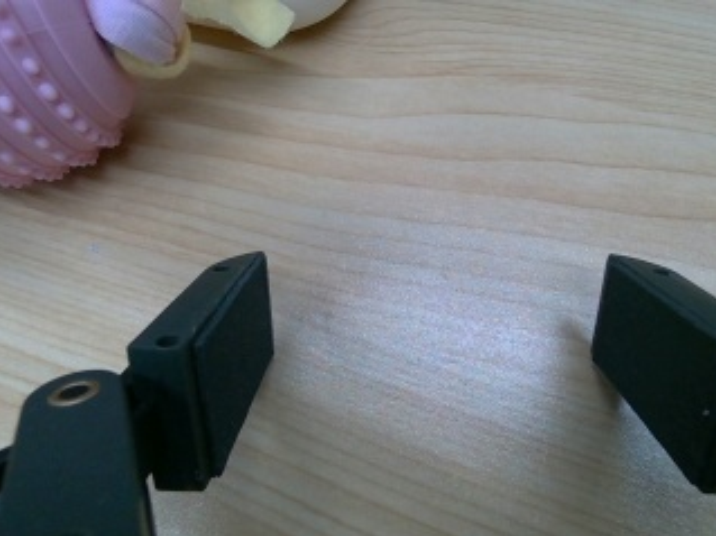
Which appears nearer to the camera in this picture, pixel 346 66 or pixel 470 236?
pixel 470 236

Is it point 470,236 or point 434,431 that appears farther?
point 470,236

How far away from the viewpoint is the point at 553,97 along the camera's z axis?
0.137 metres

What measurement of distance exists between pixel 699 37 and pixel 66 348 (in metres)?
0.197

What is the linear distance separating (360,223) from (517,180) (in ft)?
0.138

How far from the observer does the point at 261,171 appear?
0.422ft

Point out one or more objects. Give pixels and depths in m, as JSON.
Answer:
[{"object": "ball toy", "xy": [19, 90], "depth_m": 0.097}]

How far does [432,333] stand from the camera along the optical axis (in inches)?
4.10

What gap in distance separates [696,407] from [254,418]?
76mm

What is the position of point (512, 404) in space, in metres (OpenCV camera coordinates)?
(0.031, 0.027, 0.095)

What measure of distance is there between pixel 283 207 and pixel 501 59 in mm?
82

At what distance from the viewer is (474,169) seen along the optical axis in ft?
0.411

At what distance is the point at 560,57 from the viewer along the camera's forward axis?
0.145 m

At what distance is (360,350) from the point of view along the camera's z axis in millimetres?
103

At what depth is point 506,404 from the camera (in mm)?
96

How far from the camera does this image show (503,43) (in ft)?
0.489

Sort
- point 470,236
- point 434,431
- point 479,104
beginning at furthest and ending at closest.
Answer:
1. point 479,104
2. point 470,236
3. point 434,431

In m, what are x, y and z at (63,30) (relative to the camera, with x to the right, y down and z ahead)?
(-0.056, -0.046, 0.097)
